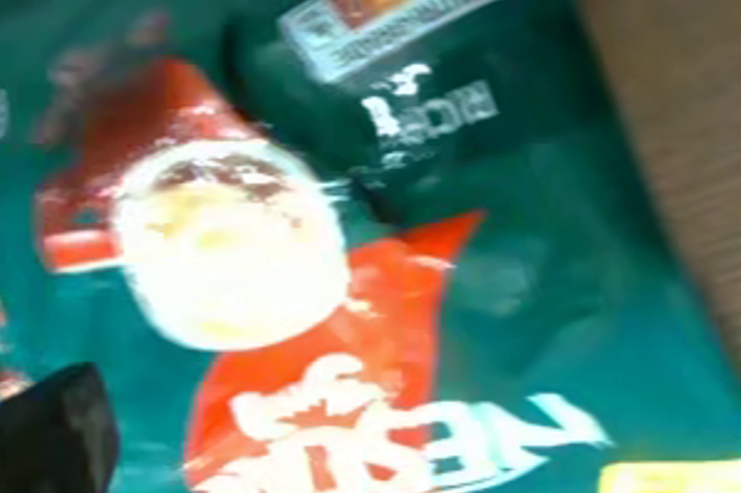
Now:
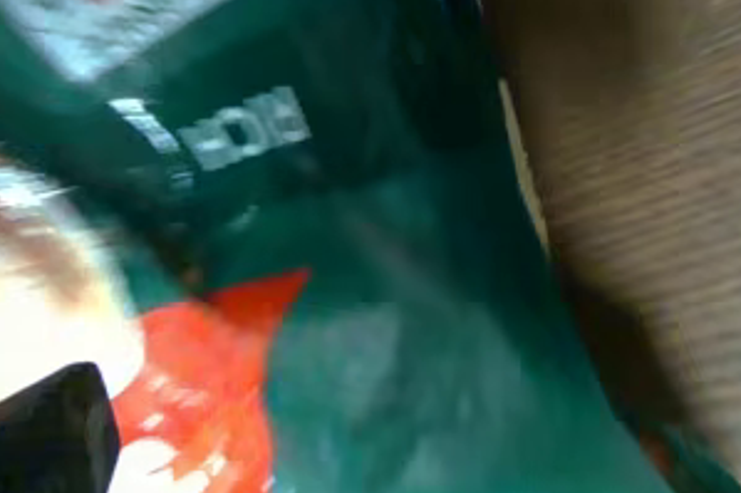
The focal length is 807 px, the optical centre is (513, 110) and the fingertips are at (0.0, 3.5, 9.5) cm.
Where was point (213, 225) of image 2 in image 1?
[409, 183]
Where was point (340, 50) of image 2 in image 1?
[522, 57]
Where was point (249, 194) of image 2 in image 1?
[440, 159]
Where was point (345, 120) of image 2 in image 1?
[519, 104]
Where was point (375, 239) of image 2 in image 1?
[533, 188]
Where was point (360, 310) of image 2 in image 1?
[517, 241]
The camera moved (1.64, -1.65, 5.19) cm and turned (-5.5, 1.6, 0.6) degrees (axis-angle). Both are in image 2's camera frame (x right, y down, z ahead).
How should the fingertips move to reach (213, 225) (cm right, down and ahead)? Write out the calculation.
In image 1: (409, 183)
Lens distortion: small
Without the rotation = (409, 183) rotated by (5.5, -1.6, -0.6) degrees = (387, 107)
Parallax in x = 387 − 213 = 174 px
Pixels from centre = 387 − 513 = -126 px
Depth = (focal length × move right − pixels from centre × move ahead) / parallax = (807 × 1.64 − (-126) × 5.19) / 174 = (1323.48 − (-653.94)) / 174 = 1977.42 / 174 = 11.4 cm
Right of the camera = (x − centre x) × depth / focal length = (213 − 513) × 11.4 / 807 = -4.2 cm
Down from the camera = (y − centre y) × depth / focal length = (225 − 110) × 11.4 / 807 = 1.6 cm
Offset = (right, down, depth) − fingertips = (-4.2, 1.6, 11.4) − (0.0, 3.5, 9.5) = (-4.2, -1.9, 1.9) cm
Is that point where the fingertips would close? no
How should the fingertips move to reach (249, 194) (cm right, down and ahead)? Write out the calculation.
In image 1: (440, 159)
Lens distortion: small
Without the rotation = (440, 159) rotated by (5.5, -1.6, -0.6) degrees = (417, 82)
Parallax in x = 417 − 249 = 168 px
Pixels from centre = 417 − 513 = -96 px
Depth = (focal length × move right − pixels from centre × move ahead) / parallax = (807 × 1.64 − (-96) × 5.19) / 168 = (1323.48 − (-498.24)) / 168 = 1821.72 / 168 = 10.8 cm
Right of the camera = (x − centre x) × depth / focal length = (249 − 513) × 10.8 / 807 = -3.5 cm
Down from the camera = (y − centre y) × depth / focal length = (194 − 110) × 10.8 / 807 = 1.1 cm
Offset = (right, down, depth) − fingertips = (-3.5, 1.1, 10.8) − (0.0, 3.5, 9.5) = (-3.5, -2.4, 1.3) cm
Is that point where the fingertips would close? no
